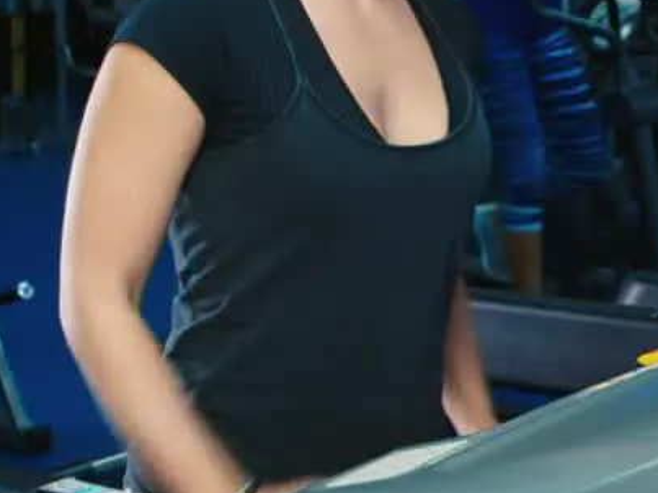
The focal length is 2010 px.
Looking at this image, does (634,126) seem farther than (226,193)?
Yes

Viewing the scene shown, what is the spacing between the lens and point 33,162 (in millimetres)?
7894

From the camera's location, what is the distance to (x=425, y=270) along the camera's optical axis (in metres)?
1.73

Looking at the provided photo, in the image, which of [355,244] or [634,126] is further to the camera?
[634,126]

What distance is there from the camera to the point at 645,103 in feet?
17.4

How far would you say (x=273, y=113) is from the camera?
5.42 ft

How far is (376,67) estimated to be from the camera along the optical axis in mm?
1743

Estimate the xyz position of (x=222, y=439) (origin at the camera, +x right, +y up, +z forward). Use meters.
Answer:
(-0.09, -0.16, 1.72)

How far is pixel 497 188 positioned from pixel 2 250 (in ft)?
6.38

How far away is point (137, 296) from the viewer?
166cm

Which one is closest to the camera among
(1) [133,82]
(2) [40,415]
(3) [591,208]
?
(1) [133,82]

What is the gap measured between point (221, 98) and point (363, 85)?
0.13 m

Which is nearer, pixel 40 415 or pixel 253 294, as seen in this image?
pixel 253 294

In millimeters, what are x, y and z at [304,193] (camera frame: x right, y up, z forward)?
(-19, 43, 1655)

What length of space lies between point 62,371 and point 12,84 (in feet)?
10.9

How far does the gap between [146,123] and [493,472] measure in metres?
0.78

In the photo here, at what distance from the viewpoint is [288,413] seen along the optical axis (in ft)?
5.64

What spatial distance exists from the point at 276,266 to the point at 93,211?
0.51ft

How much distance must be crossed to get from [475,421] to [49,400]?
309 cm

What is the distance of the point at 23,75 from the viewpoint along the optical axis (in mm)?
8256

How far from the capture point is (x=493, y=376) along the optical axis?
2.36 m

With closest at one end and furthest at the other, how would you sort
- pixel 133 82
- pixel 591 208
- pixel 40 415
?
1. pixel 133 82
2. pixel 40 415
3. pixel 591 208

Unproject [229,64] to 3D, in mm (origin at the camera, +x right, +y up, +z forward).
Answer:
(-80, 147, 1647)
